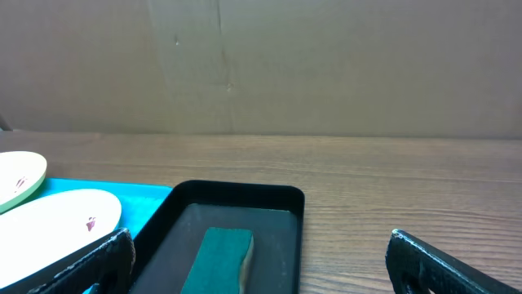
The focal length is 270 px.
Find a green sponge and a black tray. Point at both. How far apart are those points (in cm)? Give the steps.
Green sponge: at (218, 273), depth ~ 26.1 cm
Black tray: at (262, 208), depth ~ 38.8 cm
Difference in the image plane ~ 5.7 cm
Depth difference = 38.8 - 26.1 = 12.7 cm
Straight-line distance = sqrt(difference in the image plane**2 + depth difference**2) = sqrt(5.7**2 + 12.7**2) = 13.9 cm
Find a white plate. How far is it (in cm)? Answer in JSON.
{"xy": [50, 227], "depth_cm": 37.3}
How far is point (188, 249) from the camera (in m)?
0.327
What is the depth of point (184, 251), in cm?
32.4
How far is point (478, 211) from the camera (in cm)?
36.2
